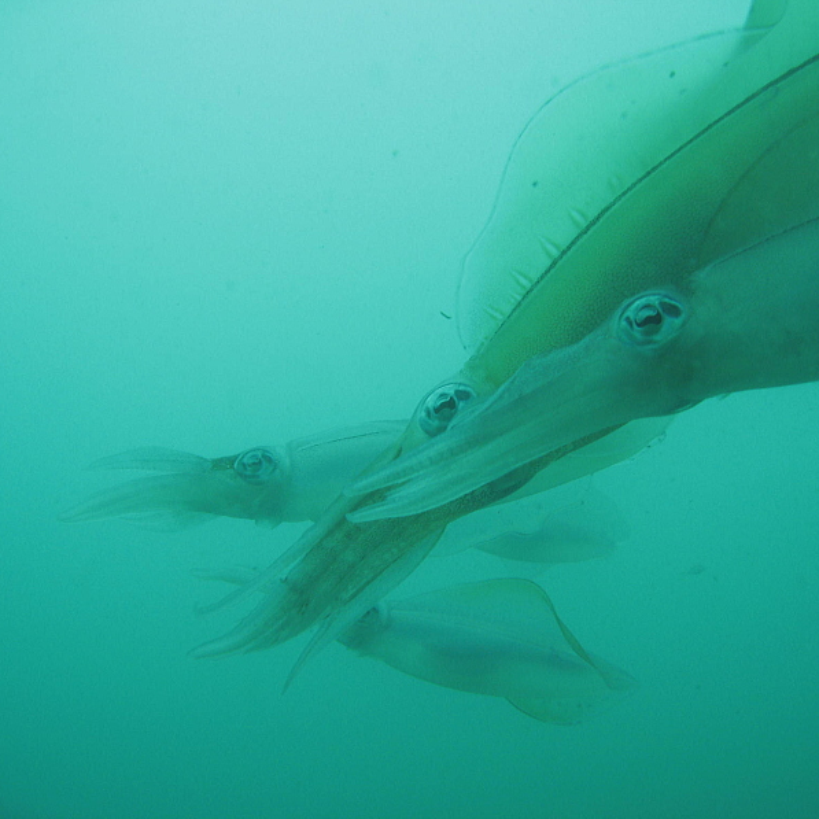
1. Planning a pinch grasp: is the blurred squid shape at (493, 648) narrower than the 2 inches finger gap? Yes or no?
No.
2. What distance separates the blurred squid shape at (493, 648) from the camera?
25.3 inches.
